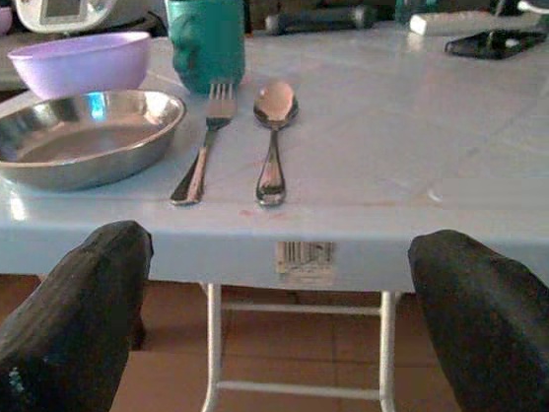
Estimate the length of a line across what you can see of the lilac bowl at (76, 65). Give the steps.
Physical span ≈ 12.1 cm
Edge pixels: (19, 73), (148, 57)
Span in the image = √((148 - 19)² + (73 - 57)²) = 130 px
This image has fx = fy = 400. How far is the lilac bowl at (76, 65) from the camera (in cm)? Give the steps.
Depth = focal length · physical span / span in the image = 400 · 12.1 / 130 = 37.2 cm
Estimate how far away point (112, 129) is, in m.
0.342
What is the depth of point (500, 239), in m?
0.183
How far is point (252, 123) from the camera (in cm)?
33.3
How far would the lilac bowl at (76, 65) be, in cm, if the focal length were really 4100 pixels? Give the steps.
Depth = focal length · physical span / span in the image = 4100 · 12.1 / 130 = 381.6 cm
